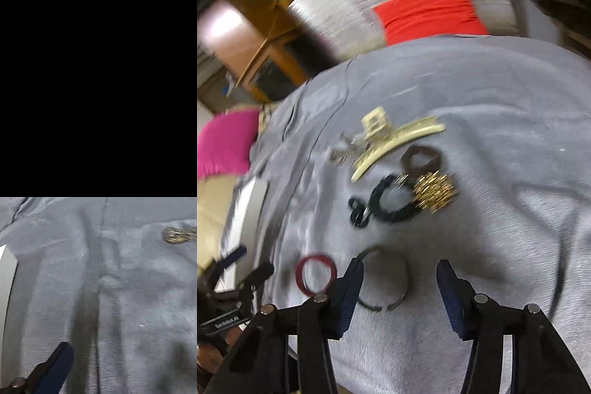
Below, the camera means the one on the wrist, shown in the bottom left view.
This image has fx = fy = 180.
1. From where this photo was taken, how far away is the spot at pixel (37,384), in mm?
about 75 mm
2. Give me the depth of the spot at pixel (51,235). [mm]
about 334 mm
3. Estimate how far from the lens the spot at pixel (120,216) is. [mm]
about 318 mm
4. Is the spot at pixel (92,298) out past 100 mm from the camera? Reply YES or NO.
YES
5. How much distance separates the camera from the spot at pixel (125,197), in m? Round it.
about 0.37 m
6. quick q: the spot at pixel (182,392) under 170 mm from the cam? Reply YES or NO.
YES
